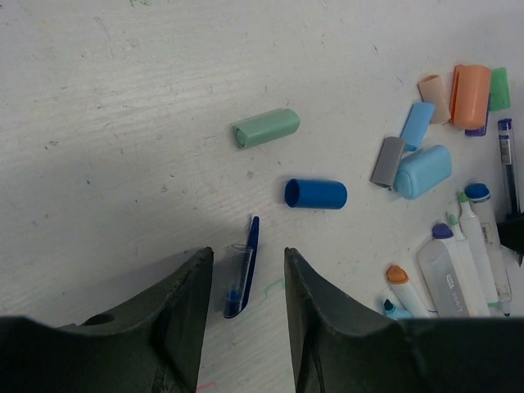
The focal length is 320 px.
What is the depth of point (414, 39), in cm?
20.1
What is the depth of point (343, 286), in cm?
19.6
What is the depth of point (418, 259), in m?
0.226
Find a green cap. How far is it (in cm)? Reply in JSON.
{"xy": [279, 123], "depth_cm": 15.2}
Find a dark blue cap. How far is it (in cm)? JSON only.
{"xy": [440, 229], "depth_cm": 22.7}
